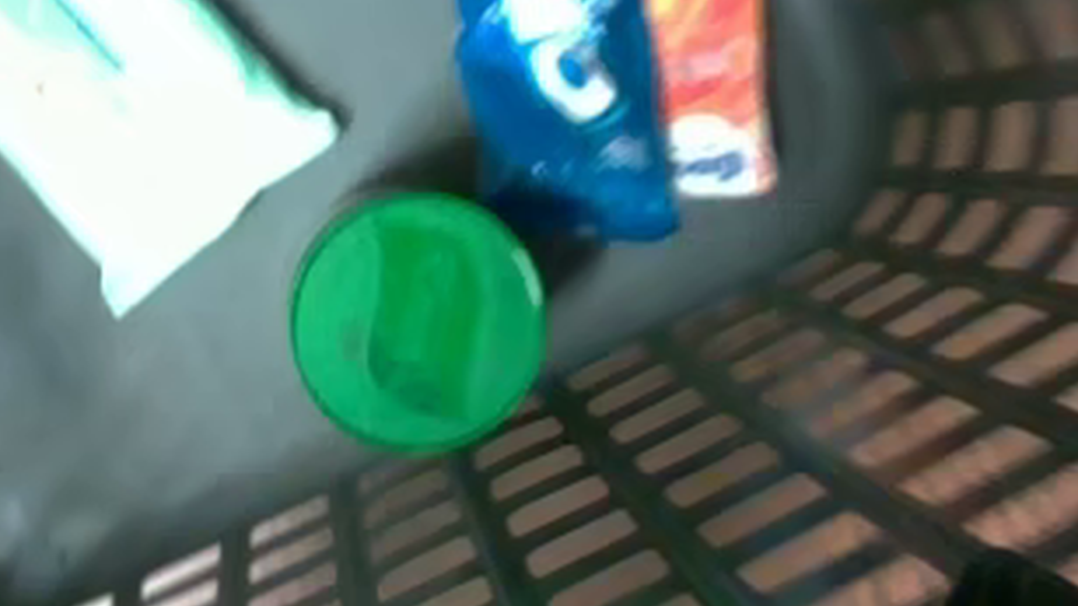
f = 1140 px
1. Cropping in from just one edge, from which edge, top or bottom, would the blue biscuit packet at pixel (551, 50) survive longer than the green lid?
bottom
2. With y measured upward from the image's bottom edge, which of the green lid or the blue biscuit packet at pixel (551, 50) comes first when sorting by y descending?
the blue biscuit packet
